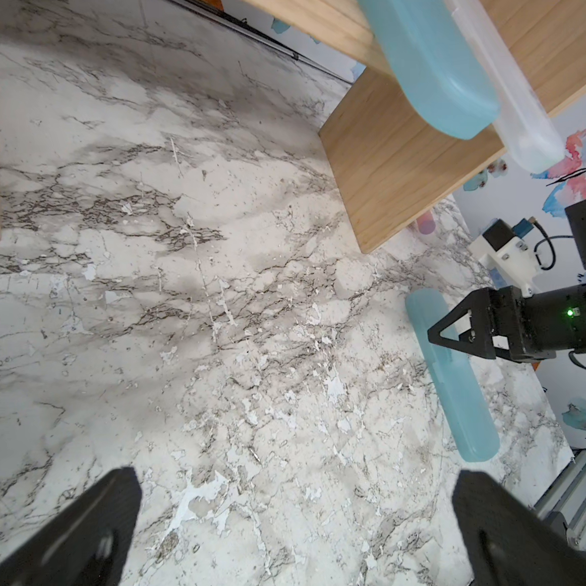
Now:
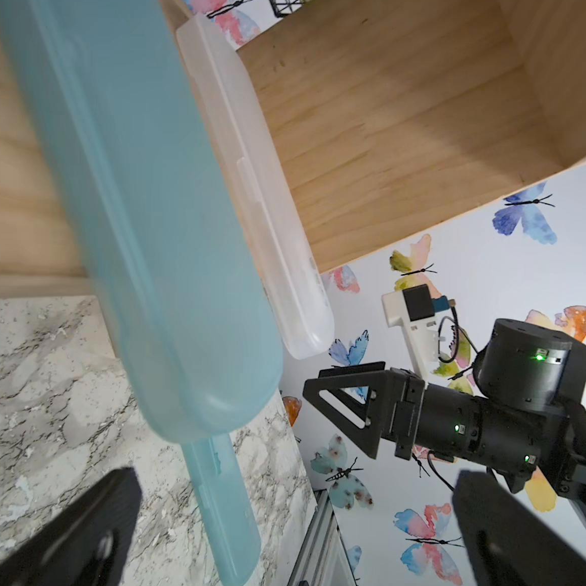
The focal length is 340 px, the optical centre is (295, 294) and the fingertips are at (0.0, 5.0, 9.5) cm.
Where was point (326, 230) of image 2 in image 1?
[547, 71]
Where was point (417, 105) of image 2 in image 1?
out of view
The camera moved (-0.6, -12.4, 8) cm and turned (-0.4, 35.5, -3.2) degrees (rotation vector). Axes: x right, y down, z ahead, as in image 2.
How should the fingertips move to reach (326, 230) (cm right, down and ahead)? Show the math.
Match in image 1: (547, 71)
Lens distortion: small, but non-square pixels can throw off triangulation
Depth by eye: about 28.0 cm
Right of the camera: about 2.5 cm
Down from the camera: about -4.9 cm
Offset = (right, down, depth) - fingertips = (2.5, -4.9, 28.0) - (0.0, 5.0, 9.5) = (2.5, -9.9, 18.5) cm
Between the fingers? no
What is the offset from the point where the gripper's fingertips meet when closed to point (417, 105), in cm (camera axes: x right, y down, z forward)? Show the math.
Match in image 1: out of view, so can't triangulate
Depth by eye: about 25.6 cm
Right of the camera: about 9.2 cm
Down from the camera: about -13.3 cm
Offset = (right, down, depth) - fingertips = (9.2, -13.3, 25.6) - (0.0, 5.0, 9.5) = (9.2, -18.3, 16.1) cm
Between the fingers? no
